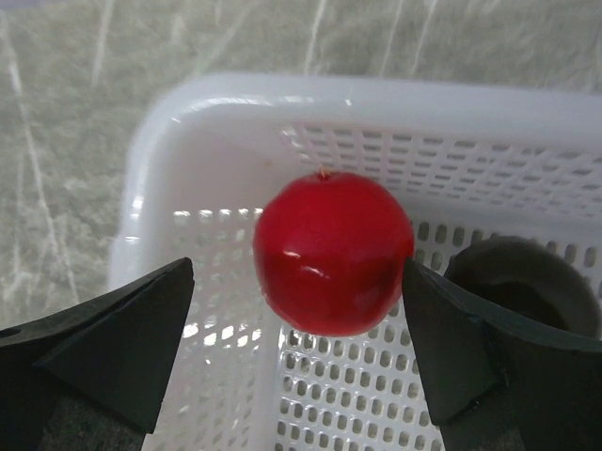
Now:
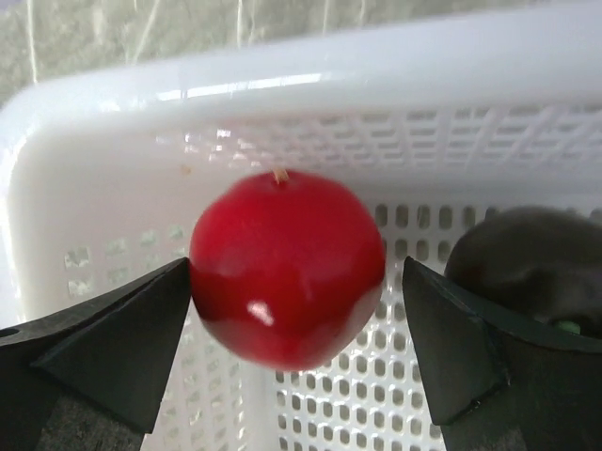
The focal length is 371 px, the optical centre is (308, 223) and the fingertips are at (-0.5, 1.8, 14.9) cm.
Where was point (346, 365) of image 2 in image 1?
[355, 355]
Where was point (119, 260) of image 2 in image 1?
[204, 230]
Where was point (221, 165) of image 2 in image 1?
[293, 164]
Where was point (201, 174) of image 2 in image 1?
[274, 168]
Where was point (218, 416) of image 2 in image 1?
[222, 400]
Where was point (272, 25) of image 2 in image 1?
[337, 61]
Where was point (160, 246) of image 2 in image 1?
[231, 224]
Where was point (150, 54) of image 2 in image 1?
[222, 63]
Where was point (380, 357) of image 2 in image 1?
[387, 349]
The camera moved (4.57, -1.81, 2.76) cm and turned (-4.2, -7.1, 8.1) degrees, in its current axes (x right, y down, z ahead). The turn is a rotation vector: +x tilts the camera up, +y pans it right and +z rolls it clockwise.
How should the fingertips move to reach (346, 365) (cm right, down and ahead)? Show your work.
In image 1: (355, 355)
Lens distortion: small
Without the rotation = (355, 355) rotated by (4.2, 7.1, -8.1) degrees = (417, 317)
Shift in x = 417 − 346 = 71 px
Pixels from centre = 417 − 308 = 109 px
Depth = (focal length × move right − pixels from centre × move ahead) / shift = (371 × 4.57 − 109 × 2.76) / 71 = (1695.47 − 300.84) / 71 = 1394.63 / 71 = 19.6 cm
Right of the camera = (x − centre x) × depth / focal length = (346 − 308) × 19.6 / 371 = 2.0 cm
Down from the camera = (y − centre y) × depth / focal length = (365 − 223) × 19.6 / 371 = 7.5 cm
From the fingertips = (right, down, depth) − fingertips = (2.0, 7.5, 19.6) − (-0.5, 1.8, 14.9) = (2.5, 5.7, 4.7) cm
Between the fingers? no
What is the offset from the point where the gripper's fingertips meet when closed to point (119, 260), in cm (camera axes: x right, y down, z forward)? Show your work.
In image 1: (204, 230)
Lens distortion: small
Without the rotation = (204, 230) rotated by (4.2, 7.1, -8.1) degrees = (252, 214)
Shift in x = 252 − 119 = 133 px
Pixels from centre = 252 − 308 = -56 px
Depth = (focal length × move right − pixels from centre × move ahead) / shift = (371 × 4.57 − (-56) × 2.76) / 133 = (1695.47 − (-154.56)) / 133 = 1850.03 / 133 = 13.9 cm
Right of the camera = (x − centre x) × depth / focal length = (119 − 308) × 13.9 / 371 = -7.1 cm
Down from the camera = (y − centre y) × depth / focal length = (260 − 223) × 13.9 / 371 = 1.4 cm
From the fingertips = (right, down, depth) − fingertips = (-7.1, 1.4, 13.9) − (-0.5, 1.8, 14.9) = (-6.6, -0.4, -1.0) cm
Between the fingers? no
